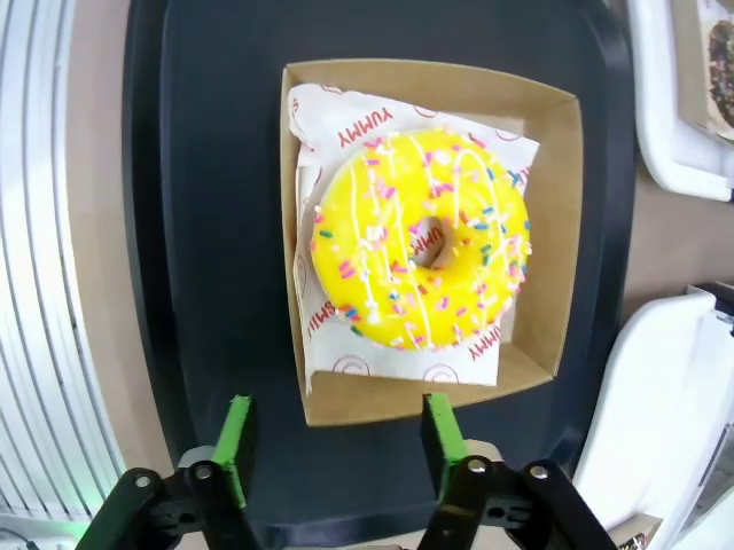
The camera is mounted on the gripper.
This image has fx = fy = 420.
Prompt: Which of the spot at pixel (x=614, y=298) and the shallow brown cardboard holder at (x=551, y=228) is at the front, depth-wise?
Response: shallow brown cardboard holder at (x=551, y=228)

